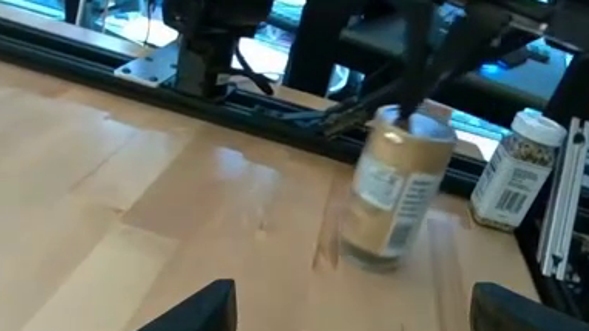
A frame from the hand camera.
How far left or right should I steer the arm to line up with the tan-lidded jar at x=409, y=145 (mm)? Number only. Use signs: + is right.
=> 63
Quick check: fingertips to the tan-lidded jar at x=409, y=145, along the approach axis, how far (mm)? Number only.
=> 227
